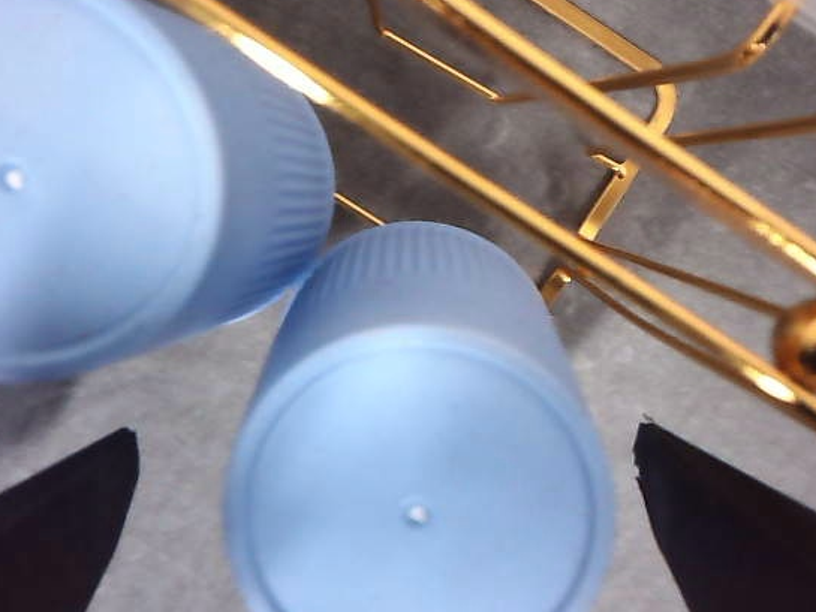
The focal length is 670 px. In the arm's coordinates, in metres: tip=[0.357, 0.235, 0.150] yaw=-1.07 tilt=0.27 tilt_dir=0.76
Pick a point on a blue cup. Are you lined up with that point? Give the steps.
Blue cup: at (419, 502)
Going straight down, the gripper lands at: (391, 448)
Error right in the image ≈ 0.005 m
Error up in the image ≈ 0.002 m
Image right, in the arm's axes = (cos(yaw), sin(yaw)) = (cos(-1.07), sin(-1.07)) = (0.480, -0.877)
Image up, in the arm's axes = (-sin(yaw), cos(yaw)) = (0.877, 0.480)
Move = error right × image right + error up × image up = 0.005 × (0.480, -0.877) + 0.002 × (0.877, 0.480) = (0.004, -0.003) m
Target = tip + move = (0.357, 0.235) + (0.004, -0.003) = (0.361, 0.232) m
Distance to move = √(0.004² + (-0.003)²) = 0.005 m
Lined up (within 0.02 m)? 0.005 < 0.02, so yes
